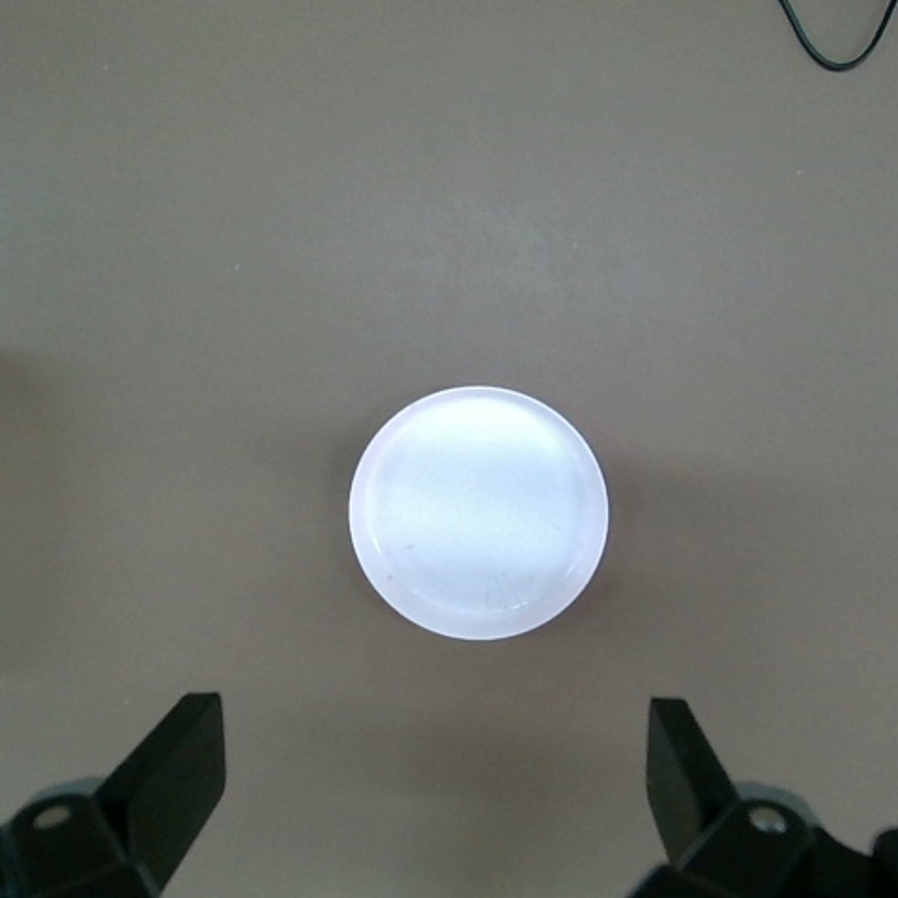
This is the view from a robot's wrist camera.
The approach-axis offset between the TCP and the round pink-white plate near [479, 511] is 36.4 cm.
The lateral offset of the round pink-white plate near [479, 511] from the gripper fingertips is 0.6 cm to the right.
